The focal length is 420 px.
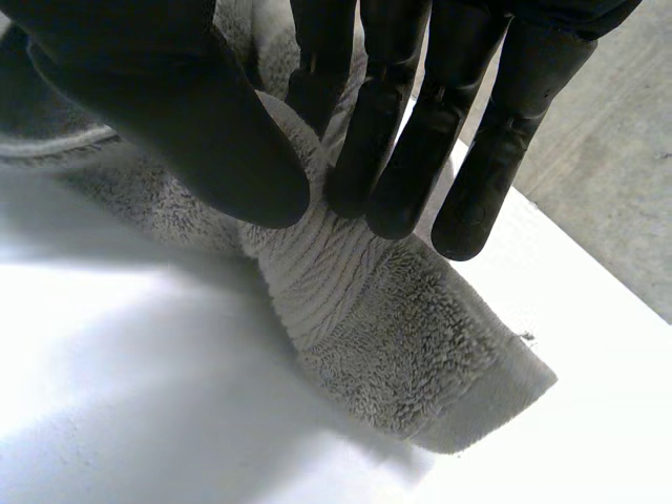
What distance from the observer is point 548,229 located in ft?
1.93

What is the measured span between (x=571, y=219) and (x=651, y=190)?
0.10 meters

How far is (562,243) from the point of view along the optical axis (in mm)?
576

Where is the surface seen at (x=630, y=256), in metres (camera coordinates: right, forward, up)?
(0.414, 0.569, -0.011)

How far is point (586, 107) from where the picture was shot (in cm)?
58.6

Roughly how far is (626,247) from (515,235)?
0.20m

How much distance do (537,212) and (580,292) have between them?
18.9 cm

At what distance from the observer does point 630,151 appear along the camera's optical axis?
0.56 meters

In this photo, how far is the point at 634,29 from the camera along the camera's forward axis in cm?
54.0

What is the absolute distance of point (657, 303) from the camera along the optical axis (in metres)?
0.55

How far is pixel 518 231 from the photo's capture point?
1.689 feet

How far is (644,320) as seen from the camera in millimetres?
507

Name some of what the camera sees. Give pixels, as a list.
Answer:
- ribbed band (315, 284)

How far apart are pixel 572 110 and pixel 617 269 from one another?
0.24m

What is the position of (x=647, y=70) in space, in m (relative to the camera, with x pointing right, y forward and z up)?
(0.412, 0.536, 0.233)
